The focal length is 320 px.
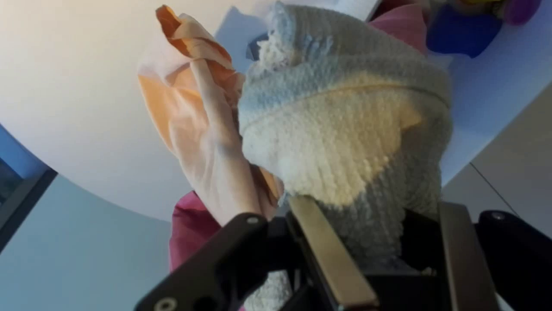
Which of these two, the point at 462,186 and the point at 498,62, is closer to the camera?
the point at 498,62

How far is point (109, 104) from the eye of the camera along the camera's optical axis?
658 millimetres

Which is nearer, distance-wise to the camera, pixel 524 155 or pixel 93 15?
pixel 93 15

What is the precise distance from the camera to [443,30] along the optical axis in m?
0.54

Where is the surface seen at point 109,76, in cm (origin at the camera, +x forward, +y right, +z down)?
(61.0, -32.5, -15.5)

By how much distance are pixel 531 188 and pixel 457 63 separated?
0.36 meters

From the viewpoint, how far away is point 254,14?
0.52 m

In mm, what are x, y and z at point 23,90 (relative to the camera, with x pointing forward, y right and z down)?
(628, -503, -132)

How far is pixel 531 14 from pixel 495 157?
36.7cm

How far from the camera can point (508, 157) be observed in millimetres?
742

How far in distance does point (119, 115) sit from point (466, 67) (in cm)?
70.5

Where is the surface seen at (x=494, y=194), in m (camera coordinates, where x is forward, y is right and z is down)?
(0.763, 0.523, 0.091)

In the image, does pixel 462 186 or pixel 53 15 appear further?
pixel 462 186

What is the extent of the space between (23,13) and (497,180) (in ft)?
3.33

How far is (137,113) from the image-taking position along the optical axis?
676 millimetres

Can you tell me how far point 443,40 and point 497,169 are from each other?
1.283 feet

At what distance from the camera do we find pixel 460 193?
81.8 cm

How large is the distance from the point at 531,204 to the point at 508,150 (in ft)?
0.43

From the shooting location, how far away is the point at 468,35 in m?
0.53

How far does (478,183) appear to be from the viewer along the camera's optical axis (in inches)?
31.01

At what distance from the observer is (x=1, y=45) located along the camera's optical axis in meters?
0.56
